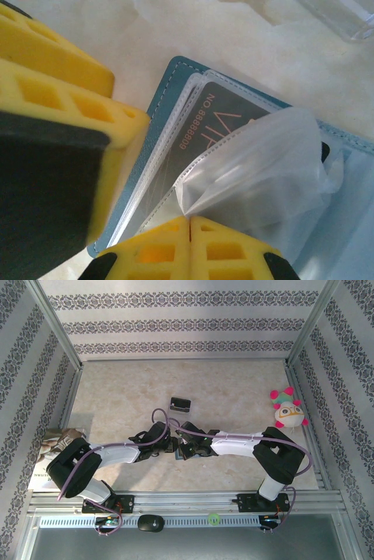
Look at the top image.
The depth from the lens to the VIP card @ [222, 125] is 3.7 in.
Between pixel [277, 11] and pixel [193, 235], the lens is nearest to pixel [193, 235].
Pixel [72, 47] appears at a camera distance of 3.3 in.
